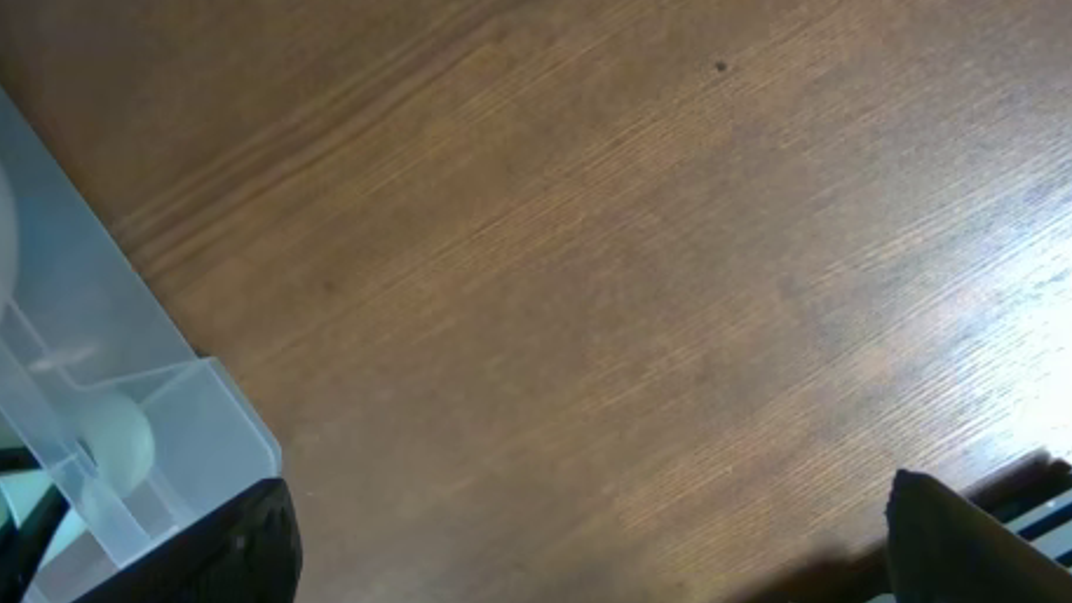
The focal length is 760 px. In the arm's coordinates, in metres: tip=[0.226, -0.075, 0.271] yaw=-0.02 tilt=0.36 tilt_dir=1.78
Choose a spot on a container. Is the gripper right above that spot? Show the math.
Container: pixel (116, 362)
Where the gripper would land: (625, 268)
Gap right in the picture ≈ -0.270 m
Gap up in the picture ≈ -0.054 m
Picture right, in the arm's axes = (cos(yaw), sin(yaw)) = (cos(-0.02), sin(-0.02)) = (1.000, -0.020)
Picture up, in the arm's axes = (-sin(yaw), cos(yaw)) = (0.020, 1.000)
Move = gap right × picture right + gap up × picture up = -0.270 × (1.000, -0.020) + (-0.054) × (0.020, 1.000) = (-0.271, -0.049) m
Goal = tip + move = (0.226, -0.075) + (-0.271, -0.049) = (-0.045, -0.124) m
Length of the move = √((-0.271)² + (-0.049)²) = 0.275 m
Lined up (within 0.02 m)? 0.275 ≥ 0.02, so no
